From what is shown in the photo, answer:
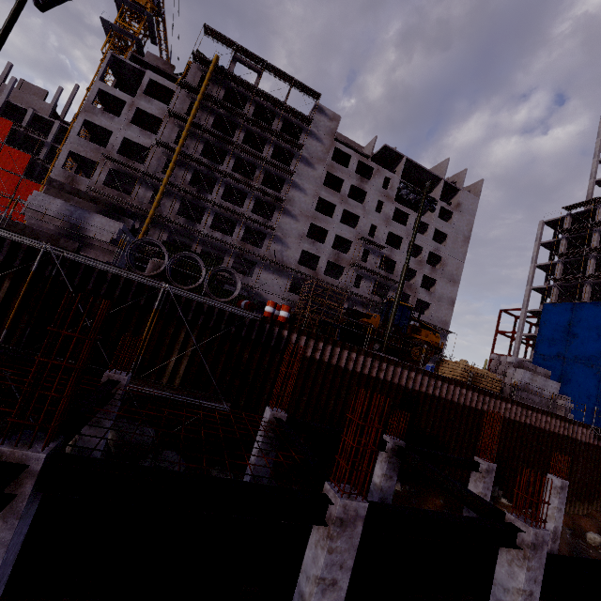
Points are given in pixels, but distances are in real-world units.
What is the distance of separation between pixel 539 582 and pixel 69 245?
61.9 feet

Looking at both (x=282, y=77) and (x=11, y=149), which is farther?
(x=11, y=149)

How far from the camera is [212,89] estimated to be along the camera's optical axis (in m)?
37.7

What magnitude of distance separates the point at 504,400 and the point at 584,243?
44328 mm

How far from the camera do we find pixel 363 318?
20.3 m

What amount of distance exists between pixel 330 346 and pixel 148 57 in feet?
169

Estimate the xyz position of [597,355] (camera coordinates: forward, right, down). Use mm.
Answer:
(37000, 36595, 6764)

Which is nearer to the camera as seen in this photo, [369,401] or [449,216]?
[369,401]

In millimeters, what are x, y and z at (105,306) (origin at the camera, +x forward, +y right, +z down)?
(4336, -2812, 88)

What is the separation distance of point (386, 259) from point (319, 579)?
46015 millimetres

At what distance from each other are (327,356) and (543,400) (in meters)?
17.7

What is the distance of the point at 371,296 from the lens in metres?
44.1

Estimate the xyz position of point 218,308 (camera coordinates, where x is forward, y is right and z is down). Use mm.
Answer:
(13773, -3766, 366)

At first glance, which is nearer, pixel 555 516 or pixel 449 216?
pixel 555 516

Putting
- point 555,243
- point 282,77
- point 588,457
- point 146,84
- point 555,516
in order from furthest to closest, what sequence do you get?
point 555,243
point 282,77
point 146,84
point 588,457
point 555,516

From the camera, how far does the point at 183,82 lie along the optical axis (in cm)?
3525

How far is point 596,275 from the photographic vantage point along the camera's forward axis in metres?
40.5

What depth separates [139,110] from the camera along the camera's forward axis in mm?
36156

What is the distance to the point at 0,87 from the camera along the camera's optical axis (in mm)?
53312

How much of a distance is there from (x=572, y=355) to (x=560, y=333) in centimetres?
336

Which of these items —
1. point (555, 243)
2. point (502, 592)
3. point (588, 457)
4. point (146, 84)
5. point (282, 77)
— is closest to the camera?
point (502, 592)

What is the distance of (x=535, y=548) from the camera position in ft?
21.9

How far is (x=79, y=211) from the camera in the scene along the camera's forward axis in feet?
49.1
